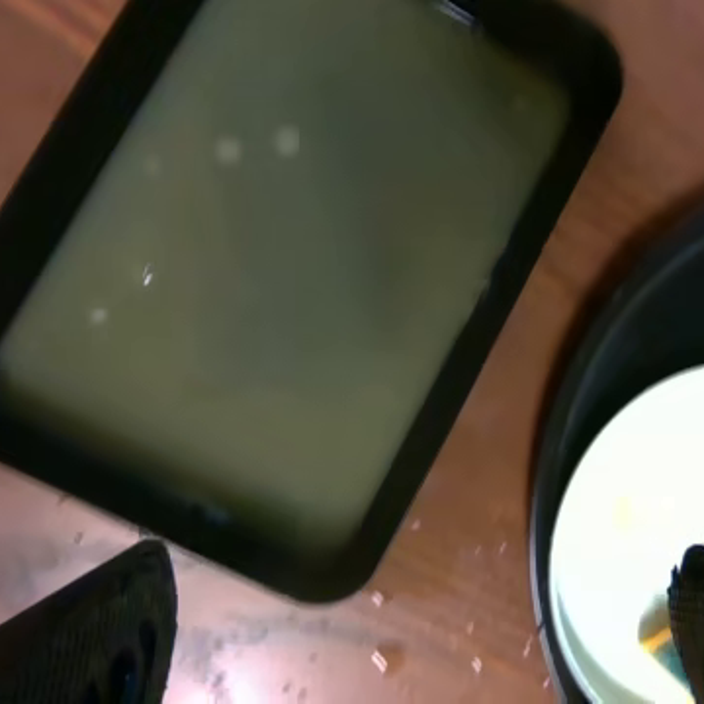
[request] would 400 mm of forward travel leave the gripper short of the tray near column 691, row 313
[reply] no
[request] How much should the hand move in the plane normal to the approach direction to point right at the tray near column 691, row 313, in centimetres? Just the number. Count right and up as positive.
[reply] [13.2, -4.9]
